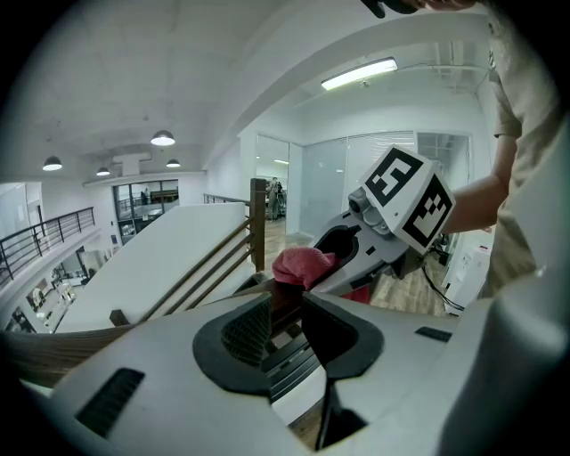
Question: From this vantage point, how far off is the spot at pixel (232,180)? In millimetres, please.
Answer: 2908 millimetres from the camera.

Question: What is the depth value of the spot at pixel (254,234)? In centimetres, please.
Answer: Roughly 174.6 centimetres.

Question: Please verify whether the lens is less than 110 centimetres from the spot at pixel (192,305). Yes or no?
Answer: no

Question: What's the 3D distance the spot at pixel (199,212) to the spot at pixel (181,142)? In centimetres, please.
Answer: I get 550.2 centimetres.

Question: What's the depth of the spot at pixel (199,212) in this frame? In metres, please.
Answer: The camera is 1.361 metres from the spot at pixel (199,212).

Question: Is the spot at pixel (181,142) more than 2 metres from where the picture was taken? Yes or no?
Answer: yes

